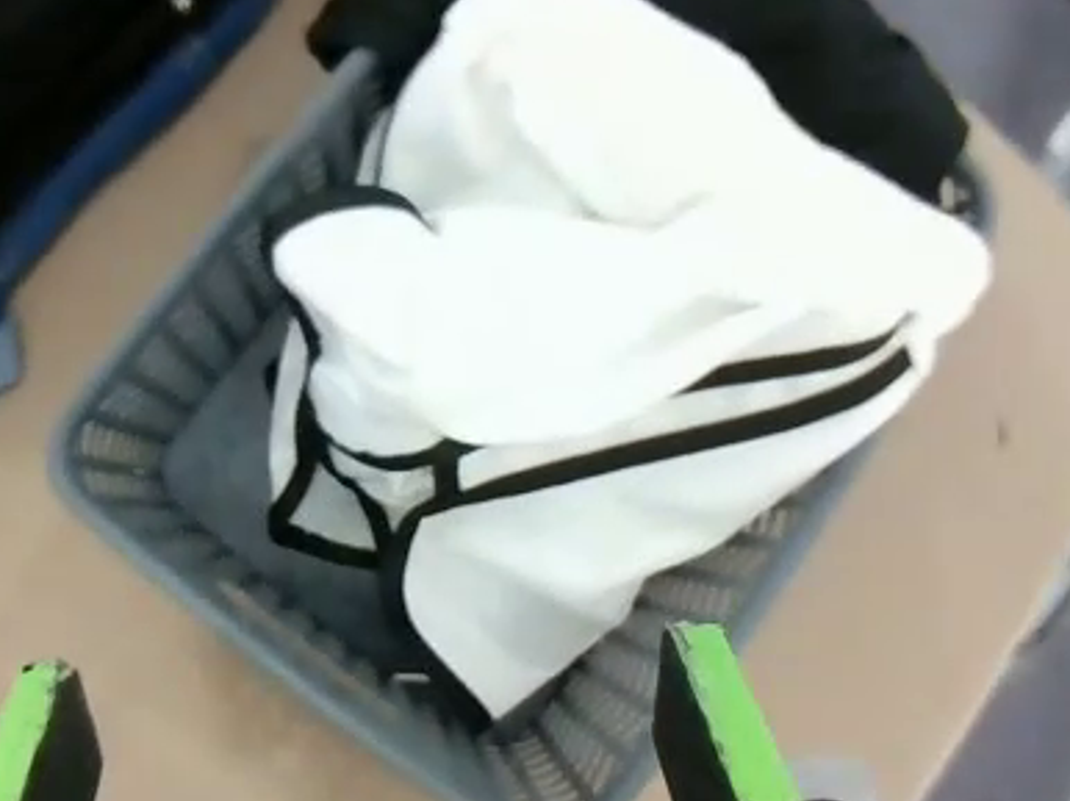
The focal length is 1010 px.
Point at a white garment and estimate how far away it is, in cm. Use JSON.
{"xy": [572, 289], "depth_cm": 30.6}
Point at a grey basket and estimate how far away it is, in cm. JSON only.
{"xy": [547, 788], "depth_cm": 35.3}
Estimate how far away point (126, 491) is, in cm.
36.6
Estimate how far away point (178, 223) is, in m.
0.444
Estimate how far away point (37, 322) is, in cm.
43.4
